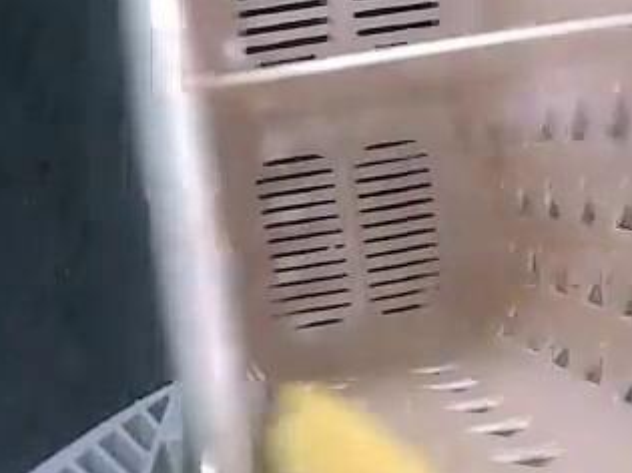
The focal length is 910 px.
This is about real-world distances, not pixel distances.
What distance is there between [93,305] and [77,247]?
0.016 meters

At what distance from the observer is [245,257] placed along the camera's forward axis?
0.230 metres

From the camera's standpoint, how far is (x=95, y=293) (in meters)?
0.244

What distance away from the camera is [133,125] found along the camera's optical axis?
24.1 cm

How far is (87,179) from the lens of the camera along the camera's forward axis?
24.1cm

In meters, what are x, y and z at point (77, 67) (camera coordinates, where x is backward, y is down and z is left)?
(-0.239, -0.044, 0.062)

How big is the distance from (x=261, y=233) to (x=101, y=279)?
1.90 inches

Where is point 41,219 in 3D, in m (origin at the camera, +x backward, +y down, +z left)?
(-0.241, -0.005, 0.073)

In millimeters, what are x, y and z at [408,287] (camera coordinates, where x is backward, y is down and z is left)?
(-234, 13, -24)

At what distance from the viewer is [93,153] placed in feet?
0.790

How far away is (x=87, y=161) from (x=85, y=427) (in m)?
0.073

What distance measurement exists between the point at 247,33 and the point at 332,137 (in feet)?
0.108

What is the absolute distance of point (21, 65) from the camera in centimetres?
23.8

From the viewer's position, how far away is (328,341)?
0.767ft

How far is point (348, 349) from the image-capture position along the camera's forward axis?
234 millimetres

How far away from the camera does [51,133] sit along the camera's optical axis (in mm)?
240
